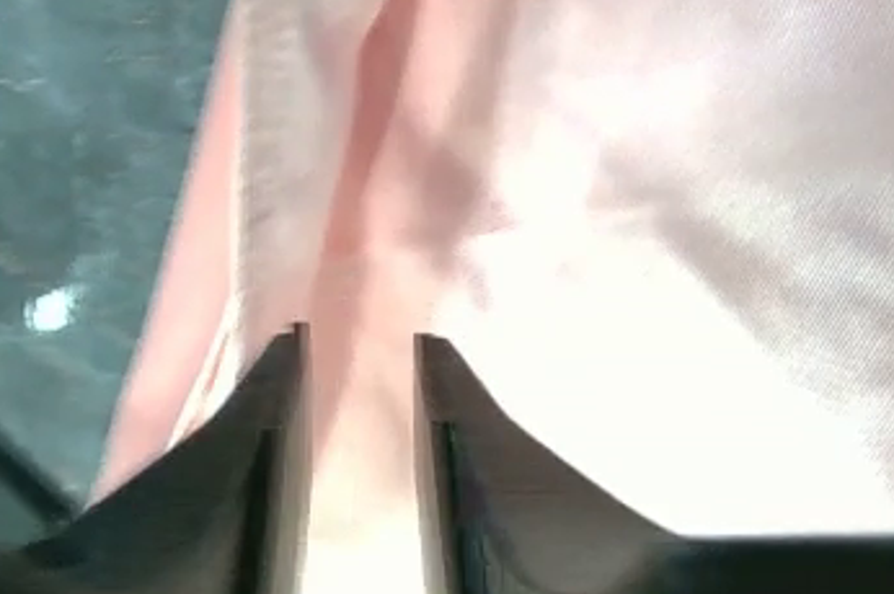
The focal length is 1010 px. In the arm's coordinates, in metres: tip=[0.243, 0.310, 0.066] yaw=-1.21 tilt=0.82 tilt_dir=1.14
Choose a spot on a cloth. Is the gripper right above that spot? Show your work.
Cloth: pixel (727, 60)
Going straight down, the gripper lands at: (532, 256)
Error right in the picture ≈ 0.033 m
Error up in the picture ≈ 0.040 m
Picture right, in the arm's axes = (cos(yaw), sin(yaw)) = (cos(-1.21), sin(-1.21)) = (0.353, -0.936)
Picture up, in the arm's axes = (-sin(yaw), cos(yaw)) = (0.936, 0.353)
Move = error right × picture right + error up × picture up = 0.033 × (0.353, -0.936) + 0.040 × (0.936, 0.353) = (0.049, -0.017) m
Target = tip + move = (0.243, 0.310) + (0.049, -0.017) = (0.292, 0.293) m
Distance to move = √(0.049² + (-0.017)²) = 0.052 m
Lined up (within 0.02 m)? 0.052 ≥ 0.02, so no
